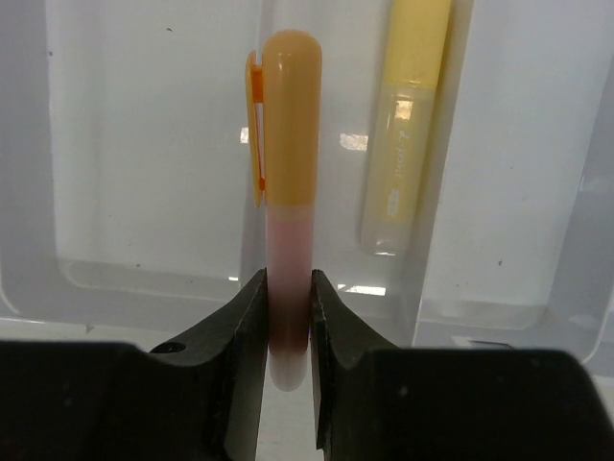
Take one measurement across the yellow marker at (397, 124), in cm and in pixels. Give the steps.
Actual size ≈ 2.3 cm
Edges: (376, 121), (428, 129)
Size in the image = √((428 - 376)² + (129 - 121)²) = 53 px
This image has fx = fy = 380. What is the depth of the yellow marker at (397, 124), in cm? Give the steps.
Distance = focal length × actual size / size in the image = 380 × 2.3 / 53 = 16.5 cm
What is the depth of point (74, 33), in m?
0.168
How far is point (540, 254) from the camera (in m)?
0.193
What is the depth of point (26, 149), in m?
0.181
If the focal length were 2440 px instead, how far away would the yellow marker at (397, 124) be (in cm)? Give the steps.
Distance = focal length × actual size / size in the image = 2440 × 2.3 / 53 = 105.9 cm
